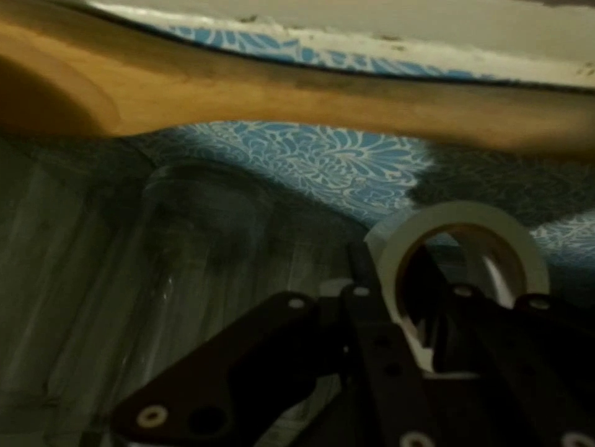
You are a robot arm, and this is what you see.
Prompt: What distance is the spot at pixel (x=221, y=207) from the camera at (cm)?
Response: About 22.9cm from the camera.

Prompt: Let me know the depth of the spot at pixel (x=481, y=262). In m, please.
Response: About 0.181m from the camera.

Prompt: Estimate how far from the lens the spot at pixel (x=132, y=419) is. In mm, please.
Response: Estimated at 81mm.

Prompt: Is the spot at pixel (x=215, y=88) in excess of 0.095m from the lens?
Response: yes

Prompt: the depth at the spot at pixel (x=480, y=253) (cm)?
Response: 18.0cm from the camera.

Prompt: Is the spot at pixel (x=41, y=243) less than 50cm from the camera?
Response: yes

